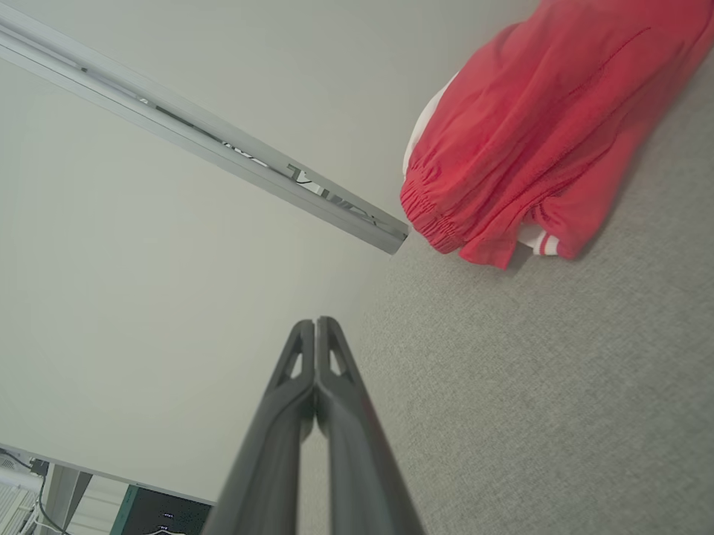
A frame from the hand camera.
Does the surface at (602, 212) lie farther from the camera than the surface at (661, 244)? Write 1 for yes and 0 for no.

1

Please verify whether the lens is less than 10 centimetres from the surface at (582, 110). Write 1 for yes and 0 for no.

0

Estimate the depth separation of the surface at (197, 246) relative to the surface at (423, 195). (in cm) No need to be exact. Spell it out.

Forty-four centimetres

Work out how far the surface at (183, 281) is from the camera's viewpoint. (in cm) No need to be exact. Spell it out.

Seventy-one centimetres

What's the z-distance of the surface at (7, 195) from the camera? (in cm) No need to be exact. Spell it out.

Sixty centimetres

